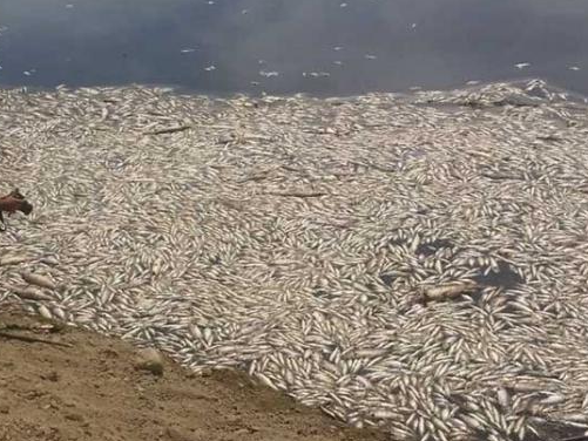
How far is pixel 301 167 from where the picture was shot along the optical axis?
1102 cm

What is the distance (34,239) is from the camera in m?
9.74

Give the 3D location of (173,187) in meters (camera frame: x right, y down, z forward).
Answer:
(-1.47, -0.41, 10.68)

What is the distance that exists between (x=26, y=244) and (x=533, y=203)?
18.6 ft

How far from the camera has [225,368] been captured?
7836 millimetres

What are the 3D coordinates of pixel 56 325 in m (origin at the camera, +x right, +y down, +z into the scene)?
(-2.29, 1.01, 8.41)

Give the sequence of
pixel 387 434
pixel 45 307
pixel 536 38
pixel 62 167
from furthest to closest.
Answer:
1. pixel 536 38
2. pixel 62 167
3. pixel 45 307
4. pixel 387 434

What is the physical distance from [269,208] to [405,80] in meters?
4.49

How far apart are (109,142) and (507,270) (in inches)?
229

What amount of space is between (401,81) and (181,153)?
3.99 m

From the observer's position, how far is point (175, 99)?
13.3 metres

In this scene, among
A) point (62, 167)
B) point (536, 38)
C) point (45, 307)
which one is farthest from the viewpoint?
point (536, 38)

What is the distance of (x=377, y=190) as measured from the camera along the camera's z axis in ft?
34.1

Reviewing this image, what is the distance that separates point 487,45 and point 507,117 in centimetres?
302

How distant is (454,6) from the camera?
16.3m

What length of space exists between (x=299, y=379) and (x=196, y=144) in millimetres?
4923

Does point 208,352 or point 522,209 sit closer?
point 208,352

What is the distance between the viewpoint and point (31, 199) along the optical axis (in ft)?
34.6

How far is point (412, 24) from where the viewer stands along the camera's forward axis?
15.7 m

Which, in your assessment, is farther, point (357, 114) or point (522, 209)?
point (357, 114)

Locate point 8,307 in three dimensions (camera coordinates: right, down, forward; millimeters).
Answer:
(-2847, 873, 8705)

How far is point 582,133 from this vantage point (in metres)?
11.5
